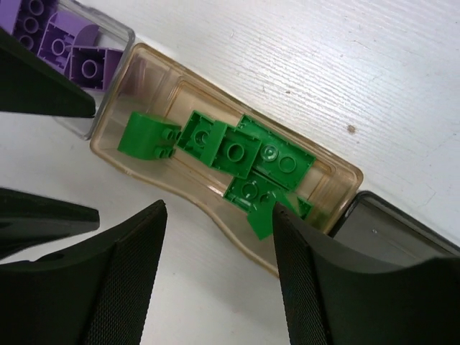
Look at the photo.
What side-to-side motion aligns the claw with the purple lego @ x=93, y=64? I need it in mm. Roughly is fine.
98 mm to the left
If the gripper moves 30 mm in the direction it points, is it still short of the green lego @ x=231, y=151, or not?
yep
Could you tell me how far to the left or right the green lego @ x=231, y=151 is from the fingers? I need it in mm. Roughly is fine.
7 mm to the right
